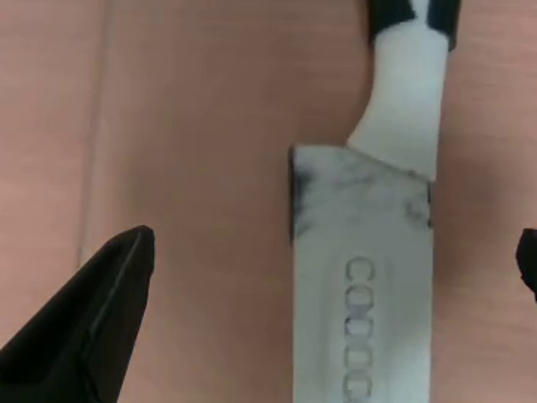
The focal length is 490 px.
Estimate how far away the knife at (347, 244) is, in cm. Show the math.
Real size ≈ 4.2 cm
Edges: (292, 241), (432, 250)
Size in pixels = √((432 - 292)² + (250 - 241)²) = 140 px
Distance from the camera = focal length · real size / size in pixels = 490 · 4.2 / 140 = 14.7 cm
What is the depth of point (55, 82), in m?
0.161
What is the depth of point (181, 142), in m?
0.160
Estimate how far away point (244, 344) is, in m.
0.156
